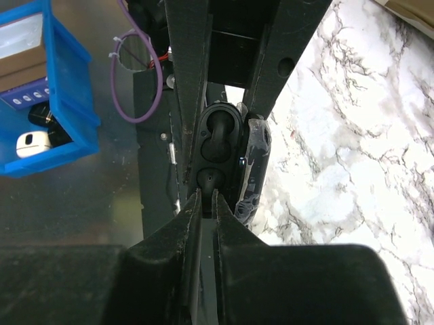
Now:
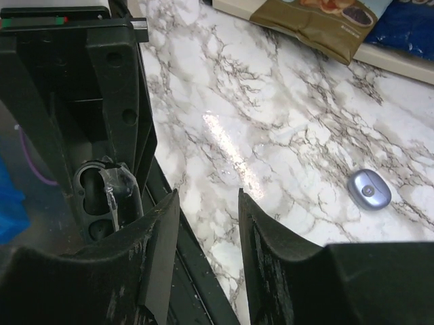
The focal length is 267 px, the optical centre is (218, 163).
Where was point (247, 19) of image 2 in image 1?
[382, 4]
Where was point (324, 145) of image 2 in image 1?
[421, 173]
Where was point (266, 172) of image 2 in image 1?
[343, 179]
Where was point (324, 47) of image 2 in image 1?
out of view
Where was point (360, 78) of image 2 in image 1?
out of view
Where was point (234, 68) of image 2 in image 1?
[345, 56]
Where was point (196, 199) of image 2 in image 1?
hidden
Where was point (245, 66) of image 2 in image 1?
[358, 57]
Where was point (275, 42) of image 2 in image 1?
[405, 39]
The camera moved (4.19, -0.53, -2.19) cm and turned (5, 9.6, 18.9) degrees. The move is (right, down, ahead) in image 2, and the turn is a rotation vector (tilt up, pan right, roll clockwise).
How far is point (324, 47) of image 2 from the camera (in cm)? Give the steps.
In image 1: out of view, so can't triangulate
Depth by eye: about 42.9 cm
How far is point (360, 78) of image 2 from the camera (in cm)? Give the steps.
In image 1: out of view, so can't triangulate
Depth by eye: about 46.2 cm
